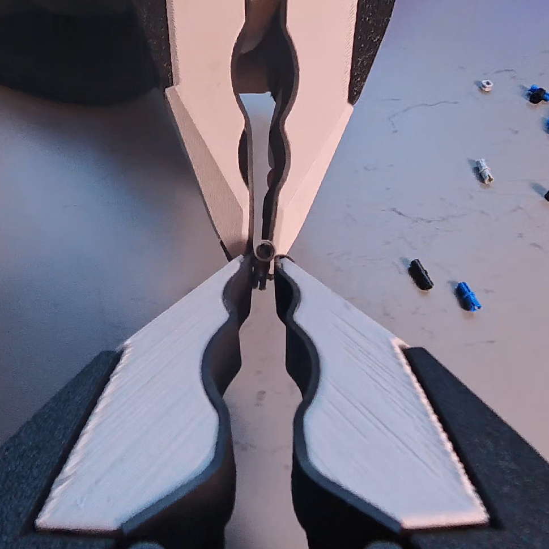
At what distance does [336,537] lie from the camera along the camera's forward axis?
0.069 m

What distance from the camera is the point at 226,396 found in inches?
7.14

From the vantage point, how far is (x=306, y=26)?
157 millimetres

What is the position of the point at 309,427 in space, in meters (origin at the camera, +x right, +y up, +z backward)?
(0.006, -0.027, -0.077)

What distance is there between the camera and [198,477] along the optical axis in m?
0.067

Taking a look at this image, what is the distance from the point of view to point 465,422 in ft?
0.257

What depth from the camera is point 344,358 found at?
0.306 feet

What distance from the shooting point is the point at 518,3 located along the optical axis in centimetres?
40.7

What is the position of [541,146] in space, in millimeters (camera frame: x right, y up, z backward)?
(168, 79, -297)

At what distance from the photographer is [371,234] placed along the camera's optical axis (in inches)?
9.45

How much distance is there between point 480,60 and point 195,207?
251mm

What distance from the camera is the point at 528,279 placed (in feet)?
0.764

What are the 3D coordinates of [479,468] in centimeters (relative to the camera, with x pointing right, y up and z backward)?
(3.2, -3.1, -7.0)
